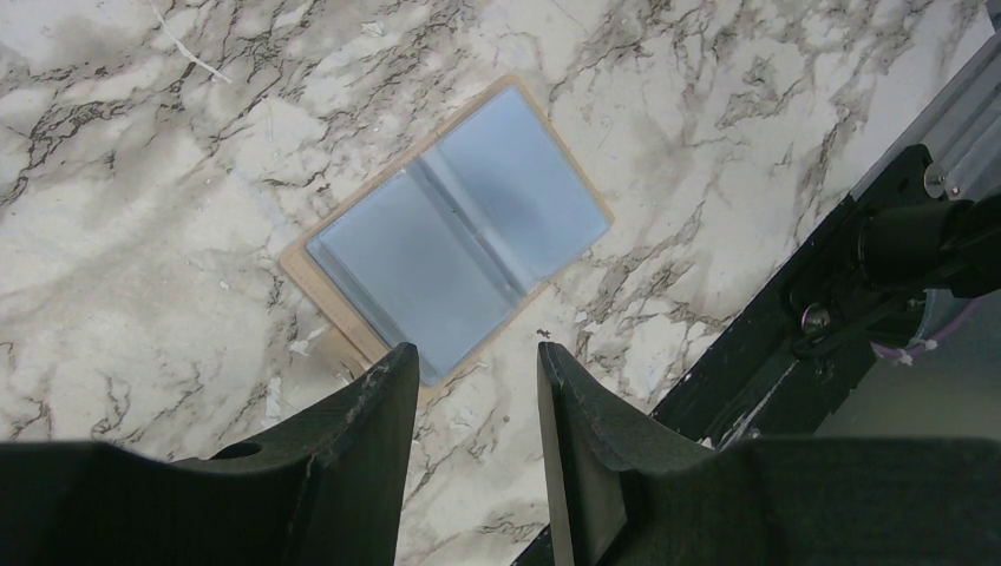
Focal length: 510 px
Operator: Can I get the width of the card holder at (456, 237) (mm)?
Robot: 100 mm.
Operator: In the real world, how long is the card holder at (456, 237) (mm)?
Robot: 150 mm.
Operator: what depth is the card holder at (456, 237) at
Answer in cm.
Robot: 26.0 cm.
